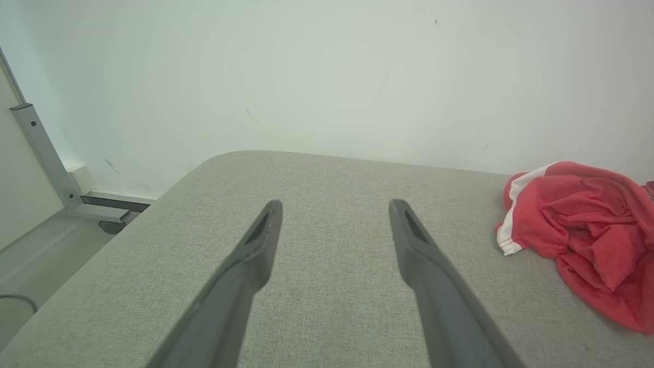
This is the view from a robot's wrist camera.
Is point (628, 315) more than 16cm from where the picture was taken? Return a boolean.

True

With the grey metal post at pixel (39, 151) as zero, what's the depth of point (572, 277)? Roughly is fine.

-47cm.

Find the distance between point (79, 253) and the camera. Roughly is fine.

75cm.

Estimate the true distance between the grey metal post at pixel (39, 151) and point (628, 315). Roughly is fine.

120cm.

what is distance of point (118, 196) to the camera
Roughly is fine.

86cm.

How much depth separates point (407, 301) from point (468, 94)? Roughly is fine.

35cm.

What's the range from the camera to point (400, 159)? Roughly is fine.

68cm.

